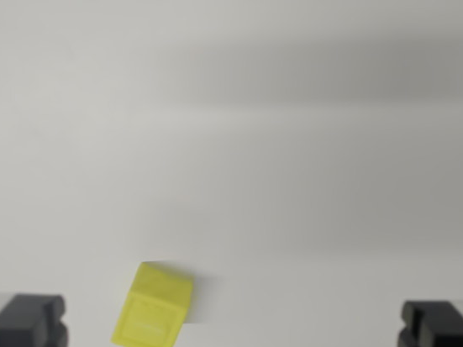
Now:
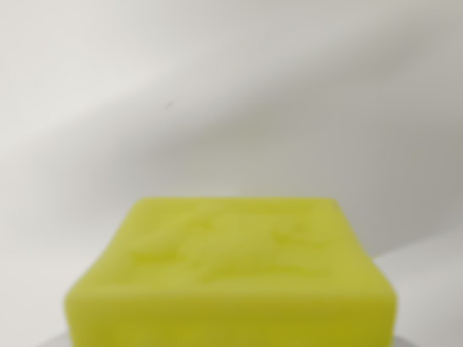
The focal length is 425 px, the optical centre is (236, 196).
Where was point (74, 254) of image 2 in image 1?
[88, 281]
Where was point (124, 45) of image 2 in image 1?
[140, 220]
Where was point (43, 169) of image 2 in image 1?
[91, 248]
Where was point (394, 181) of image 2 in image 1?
[218, 297]
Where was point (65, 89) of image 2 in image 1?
[112, 226]
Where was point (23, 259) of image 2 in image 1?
[66, 276]
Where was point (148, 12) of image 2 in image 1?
[153, 214]
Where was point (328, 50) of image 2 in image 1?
[209, 247]
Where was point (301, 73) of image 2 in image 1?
[198, 251]
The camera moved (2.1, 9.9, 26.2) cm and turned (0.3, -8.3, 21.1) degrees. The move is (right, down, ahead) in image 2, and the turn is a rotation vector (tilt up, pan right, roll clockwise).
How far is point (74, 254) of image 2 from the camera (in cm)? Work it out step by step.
Same point in image 1: (88, 281)
Lens distortion: small
Corrected for the turn = (88, 281) rotated by (-0.3, 8.3, -21.1) degrees = (192, 316)
Shift in x = 192 − 74 = 118 px
Pixels from centre = 192 − 236 = -44 px
Depth = (focal length × move right − pixels from centre × move ahead) / shift = (425 × 2.1 − (-44) × 26.2) / 118 = (892.5 − (-1152.8)) / 118 = 2045.3 / 118 = 17.3 cm
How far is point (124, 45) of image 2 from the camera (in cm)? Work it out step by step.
Same point in image 1: (140, 220)
Lens distortion: small
Corrected for the turn = (140, 220) rotated by (-0.3, 8.3, -21.1) degrees = (217, 243)
Shift in y = 243 − 45 = 198 px
Pixels from centre = 243 − 196 = 47 px
Depth = (focal length × move down − pixels from centre × move ahead) / shift = (425 × 9.9 − 47 × 26.2) / 198 = (4207.5 − 1231.4) / 198 = 2976.1 / 198 = 15.0 cm
